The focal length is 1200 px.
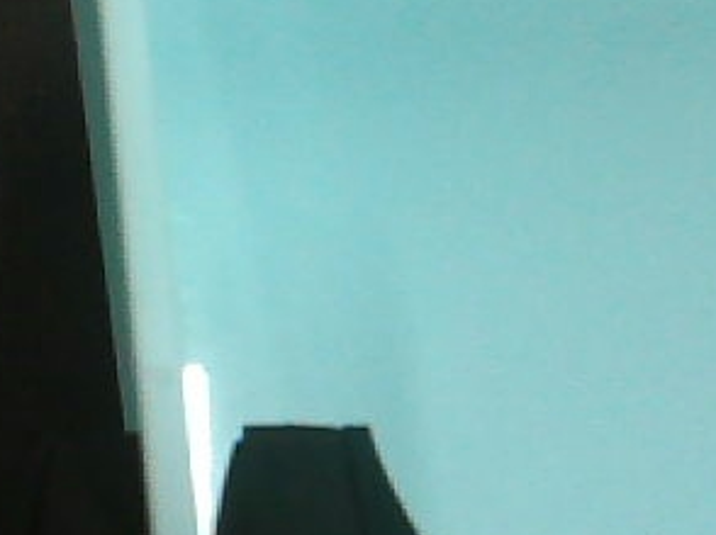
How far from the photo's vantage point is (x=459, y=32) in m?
0.218

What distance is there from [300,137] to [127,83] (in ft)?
0.346

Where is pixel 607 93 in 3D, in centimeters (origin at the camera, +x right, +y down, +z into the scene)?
(4.4, -3.2, 22.5)

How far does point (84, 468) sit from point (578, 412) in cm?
13.7

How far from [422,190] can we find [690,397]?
0.192 feet

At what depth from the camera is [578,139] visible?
0.223 metres

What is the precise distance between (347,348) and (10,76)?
0.093m

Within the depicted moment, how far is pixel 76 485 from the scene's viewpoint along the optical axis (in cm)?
9.3

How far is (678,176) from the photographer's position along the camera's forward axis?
0.750 ft

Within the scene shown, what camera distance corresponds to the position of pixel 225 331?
208 mm

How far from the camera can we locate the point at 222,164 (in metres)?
0.212

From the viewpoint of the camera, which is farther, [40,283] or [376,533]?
[40,283]

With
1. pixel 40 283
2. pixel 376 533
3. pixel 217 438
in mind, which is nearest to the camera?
pixel 376 533

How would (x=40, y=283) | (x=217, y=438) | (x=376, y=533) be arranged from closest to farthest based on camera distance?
(x=376, y=533), (x=217, y=438), (x=40, y=283)

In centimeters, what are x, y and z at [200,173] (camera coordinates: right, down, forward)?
(-2.8, -1.7, 21.2)

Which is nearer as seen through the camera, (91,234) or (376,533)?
(376,533)

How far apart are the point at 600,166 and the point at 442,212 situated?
31mm

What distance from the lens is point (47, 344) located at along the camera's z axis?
23.2 cm

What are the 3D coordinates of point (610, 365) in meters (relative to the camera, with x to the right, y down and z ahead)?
(0.043, 0.017, 0.221)

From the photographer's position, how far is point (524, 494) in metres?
0.216

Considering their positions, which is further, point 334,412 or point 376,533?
point 334,412

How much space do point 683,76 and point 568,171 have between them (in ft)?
0.096

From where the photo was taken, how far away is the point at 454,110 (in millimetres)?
218
